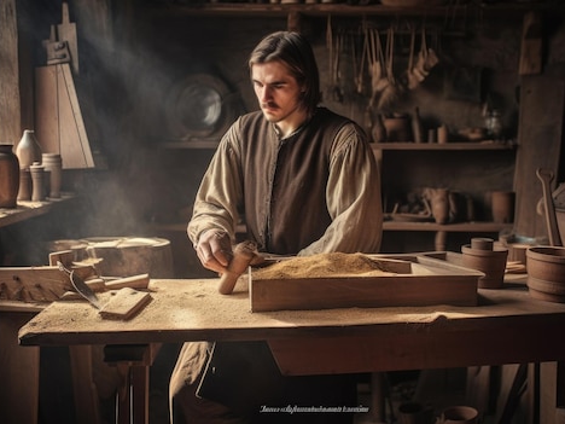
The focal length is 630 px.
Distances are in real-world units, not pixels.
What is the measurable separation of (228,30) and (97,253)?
2715 millimetres

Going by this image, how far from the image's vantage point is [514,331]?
7.24 ft

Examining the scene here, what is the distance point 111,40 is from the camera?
4.58 metres

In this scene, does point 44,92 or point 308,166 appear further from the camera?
point 44,92

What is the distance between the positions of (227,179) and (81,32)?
1.93 m

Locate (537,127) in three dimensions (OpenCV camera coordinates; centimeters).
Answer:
(209, -69, 519)

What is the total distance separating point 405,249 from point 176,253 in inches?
79.3

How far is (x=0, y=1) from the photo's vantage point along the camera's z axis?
3.72 metres

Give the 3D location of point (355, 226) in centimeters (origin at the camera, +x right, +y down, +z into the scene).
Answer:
(32, 6, 275)

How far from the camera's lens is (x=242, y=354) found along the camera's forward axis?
7.94 feet

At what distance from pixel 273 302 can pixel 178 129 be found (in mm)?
3475

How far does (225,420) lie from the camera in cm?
242

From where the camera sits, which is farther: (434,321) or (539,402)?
(539,402)

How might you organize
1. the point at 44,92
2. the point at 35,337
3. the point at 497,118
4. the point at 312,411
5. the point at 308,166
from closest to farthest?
the point at 35,337
the point at 312,411
the point at 308,166
the point at 44,92
the point at 497,118

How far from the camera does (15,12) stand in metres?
3.75

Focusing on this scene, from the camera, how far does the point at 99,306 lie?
222cm

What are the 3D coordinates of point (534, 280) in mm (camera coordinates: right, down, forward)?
(927, 254, 2341)

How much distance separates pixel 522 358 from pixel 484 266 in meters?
0.39

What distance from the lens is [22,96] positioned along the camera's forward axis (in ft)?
12.8

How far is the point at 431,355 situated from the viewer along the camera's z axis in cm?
219

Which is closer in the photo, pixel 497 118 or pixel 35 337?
pixel 35 337

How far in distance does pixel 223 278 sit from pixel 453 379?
3.16 m

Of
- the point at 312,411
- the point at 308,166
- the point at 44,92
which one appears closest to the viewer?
the point at 312,411
